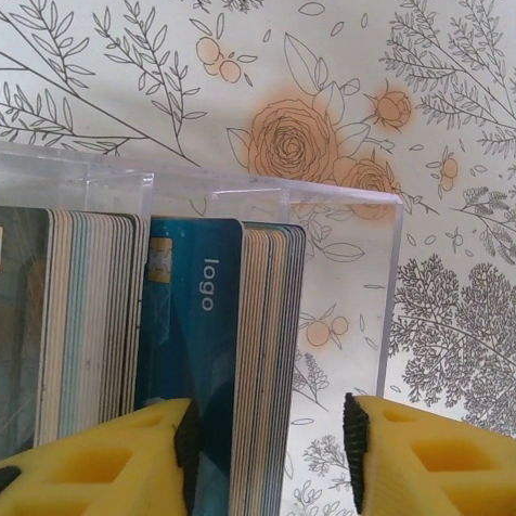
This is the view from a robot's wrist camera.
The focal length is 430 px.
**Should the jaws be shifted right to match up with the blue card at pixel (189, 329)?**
no

